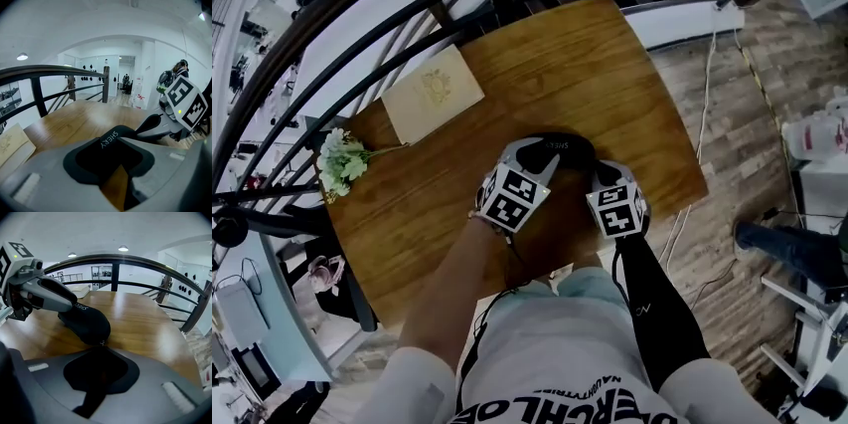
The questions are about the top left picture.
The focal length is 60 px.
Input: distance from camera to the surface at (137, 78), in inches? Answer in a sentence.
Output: The surface at (137, 78) lies at roughly 93.9 inches from the camera.
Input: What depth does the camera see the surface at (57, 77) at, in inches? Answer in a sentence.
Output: Relative to the camera, the surface at (57, 77) sits at a depth of 89.8 inches.
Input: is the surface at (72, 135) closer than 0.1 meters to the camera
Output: No.
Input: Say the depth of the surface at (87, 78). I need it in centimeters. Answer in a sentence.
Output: The surface at (87, 78) appears at a camera distance of 365.8 centimeters.
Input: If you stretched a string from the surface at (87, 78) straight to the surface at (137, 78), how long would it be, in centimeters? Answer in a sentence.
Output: As the crow flies, the surface at (87, 78) to the surface at (137, 78) is 289.0 centimeters.
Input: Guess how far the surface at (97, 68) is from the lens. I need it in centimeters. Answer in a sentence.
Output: Seen from the camera, the surface at (97, 68) lies at a depth of 336.3 centimeters.
